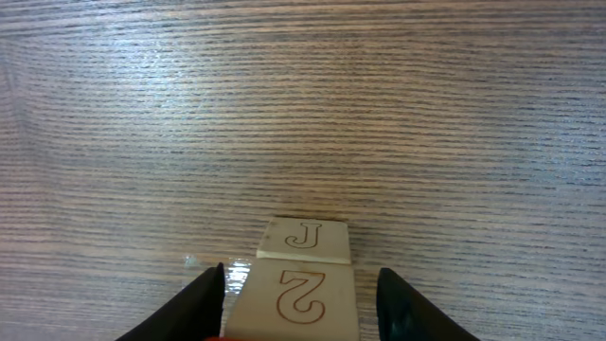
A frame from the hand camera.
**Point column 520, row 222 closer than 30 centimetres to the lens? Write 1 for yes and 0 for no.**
1

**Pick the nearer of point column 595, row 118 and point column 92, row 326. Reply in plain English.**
The closer one is point column 595, row 118.

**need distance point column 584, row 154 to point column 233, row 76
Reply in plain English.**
Estimated: 13.0 centimetres.

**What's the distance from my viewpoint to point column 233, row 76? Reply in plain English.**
Maybe 11.3 centimetres.

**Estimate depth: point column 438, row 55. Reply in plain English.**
Depth: 10.5 centimetres.

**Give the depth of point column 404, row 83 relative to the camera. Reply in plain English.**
Point column 404, row 83 sits about 10.8 centimetres away.

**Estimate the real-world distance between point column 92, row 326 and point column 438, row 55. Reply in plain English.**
Somewhere around 19.6 centimetres.

